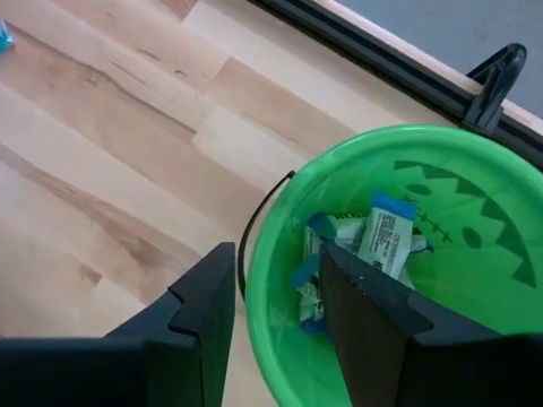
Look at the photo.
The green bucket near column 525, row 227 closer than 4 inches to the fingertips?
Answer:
No
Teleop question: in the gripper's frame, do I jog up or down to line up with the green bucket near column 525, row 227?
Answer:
Down
